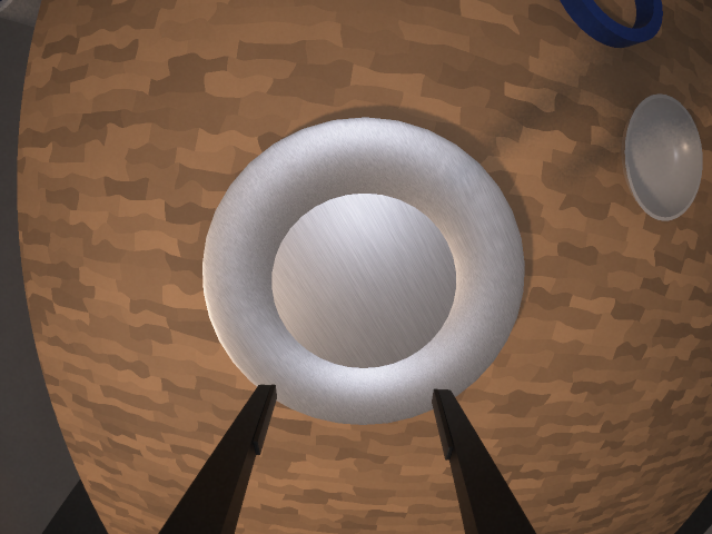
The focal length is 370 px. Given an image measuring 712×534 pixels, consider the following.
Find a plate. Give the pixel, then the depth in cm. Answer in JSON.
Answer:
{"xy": [363, 270], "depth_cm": 25.1}

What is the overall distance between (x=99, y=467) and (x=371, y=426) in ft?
1.145

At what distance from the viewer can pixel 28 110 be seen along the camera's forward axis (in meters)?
0.214

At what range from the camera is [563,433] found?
0.993 feet

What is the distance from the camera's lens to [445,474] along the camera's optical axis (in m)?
0.314

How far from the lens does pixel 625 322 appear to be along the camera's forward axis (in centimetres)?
26.8

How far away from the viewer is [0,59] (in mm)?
263

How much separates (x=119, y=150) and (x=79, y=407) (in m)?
0.279

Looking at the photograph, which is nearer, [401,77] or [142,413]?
[401,77]

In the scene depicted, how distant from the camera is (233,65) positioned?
21.4 centimetres

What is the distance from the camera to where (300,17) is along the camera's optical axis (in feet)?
0.673

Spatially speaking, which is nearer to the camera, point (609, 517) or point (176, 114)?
point (176, 114)

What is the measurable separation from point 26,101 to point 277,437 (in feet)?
1.269

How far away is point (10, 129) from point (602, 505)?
973mm

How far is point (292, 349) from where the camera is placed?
0.266 m

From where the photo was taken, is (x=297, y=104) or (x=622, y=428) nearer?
(x=297, y=104)

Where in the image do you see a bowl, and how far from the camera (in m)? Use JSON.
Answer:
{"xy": [662, 157], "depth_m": 0.222}

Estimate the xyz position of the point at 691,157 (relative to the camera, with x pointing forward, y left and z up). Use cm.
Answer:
(20.7, -28.1, 9.2)

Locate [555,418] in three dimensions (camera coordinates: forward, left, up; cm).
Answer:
(29.7, -19.2, -14.6)
